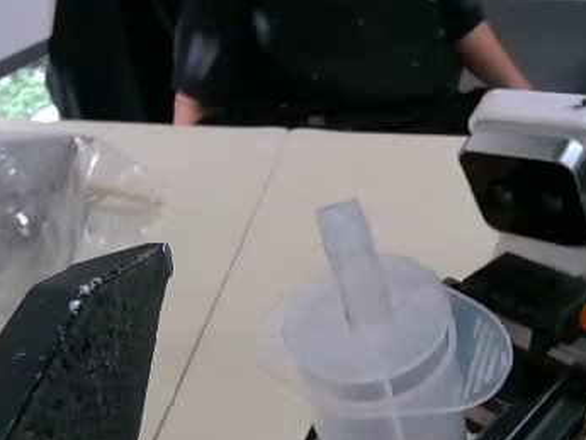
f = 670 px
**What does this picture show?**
It shows a close view of a translucent plastic container with an upright strip, near a light table with a person in dark clothing behind it.

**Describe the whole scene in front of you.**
A translucent plastic container with a flat, pale strip sticking up from it is in front of you, above a light-coloured table. A black textured finger is at the lower left, a clear plastic bag lies behind it, and a white and black device is on the right. Someone in dark clothing is at the far side of the table.

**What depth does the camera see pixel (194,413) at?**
Depth: 0.383 m.

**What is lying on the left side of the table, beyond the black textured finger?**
A clear plastic bag is lying on the table there.

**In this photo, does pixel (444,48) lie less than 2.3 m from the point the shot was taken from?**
yes

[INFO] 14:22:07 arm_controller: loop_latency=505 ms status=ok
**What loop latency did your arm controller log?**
505 ms

